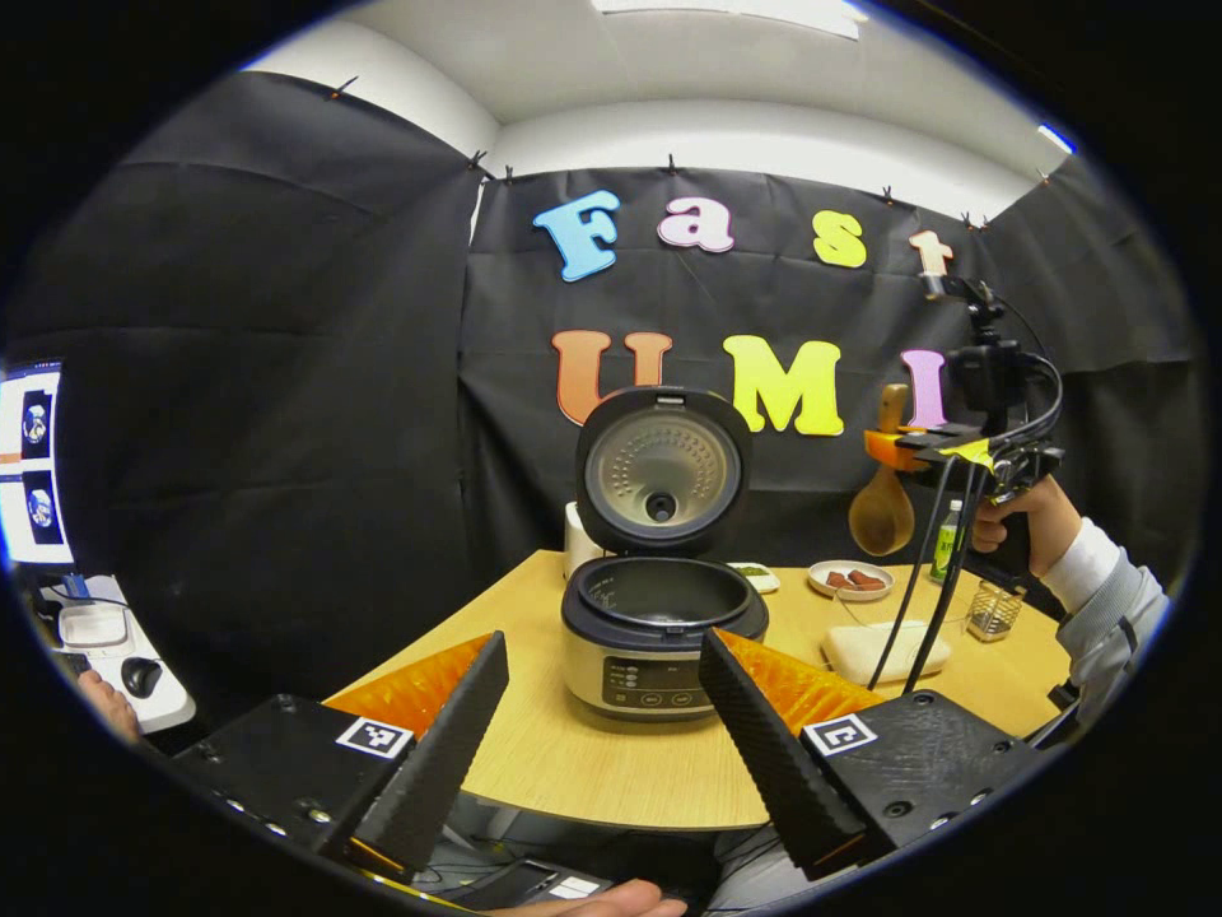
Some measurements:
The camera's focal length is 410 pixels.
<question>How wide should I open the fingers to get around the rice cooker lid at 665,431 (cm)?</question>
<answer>21 cm.</answer>
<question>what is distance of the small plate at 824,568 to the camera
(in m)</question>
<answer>0.82 m.</answer>
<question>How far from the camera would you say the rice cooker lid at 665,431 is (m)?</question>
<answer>0.48 m.</answer>
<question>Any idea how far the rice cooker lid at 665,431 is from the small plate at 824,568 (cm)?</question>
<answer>63 cm.</answer>
